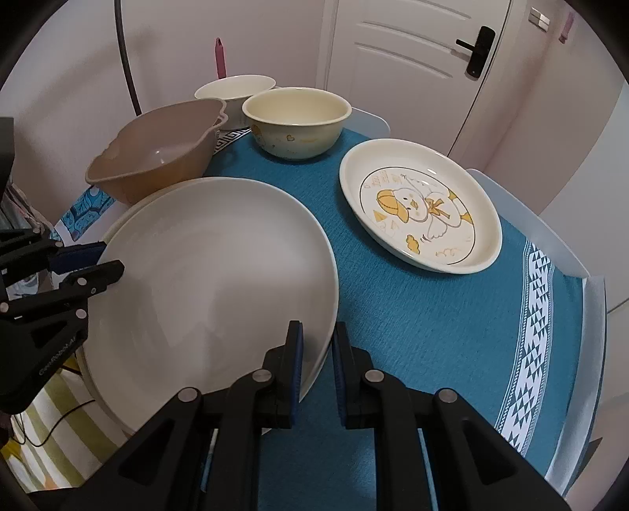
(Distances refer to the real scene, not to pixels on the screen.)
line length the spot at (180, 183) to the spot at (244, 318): 4.9 inches
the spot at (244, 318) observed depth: 6.4 inches
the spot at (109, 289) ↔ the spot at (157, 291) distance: 1.7 inches
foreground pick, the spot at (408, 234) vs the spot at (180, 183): the spot at (180, 183)
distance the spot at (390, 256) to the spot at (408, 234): 1.2 inches
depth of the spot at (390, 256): 7.9 inches
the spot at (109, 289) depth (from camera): 5.4 inches
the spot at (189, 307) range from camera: 6.6 inches
